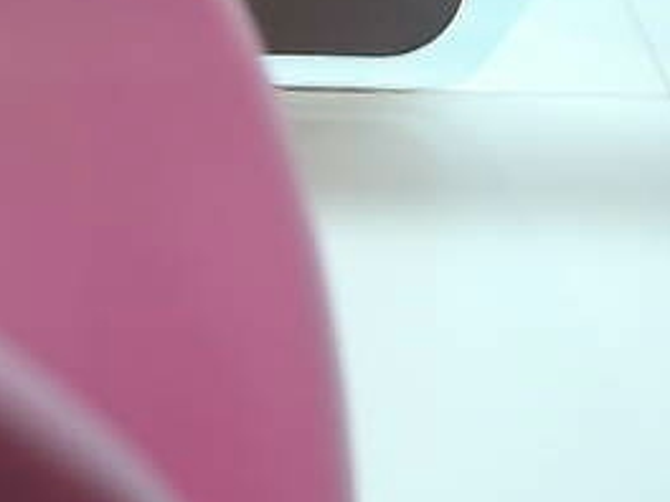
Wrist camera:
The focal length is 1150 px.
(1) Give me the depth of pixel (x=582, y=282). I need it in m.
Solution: 0.404
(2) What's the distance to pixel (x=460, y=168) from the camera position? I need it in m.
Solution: 0.471
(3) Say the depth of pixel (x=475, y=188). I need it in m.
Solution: 0.457
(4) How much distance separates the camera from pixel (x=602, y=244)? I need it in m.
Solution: 0.425
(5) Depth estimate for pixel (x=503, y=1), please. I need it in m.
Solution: 0.627
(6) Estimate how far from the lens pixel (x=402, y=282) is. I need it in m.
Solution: 0.402
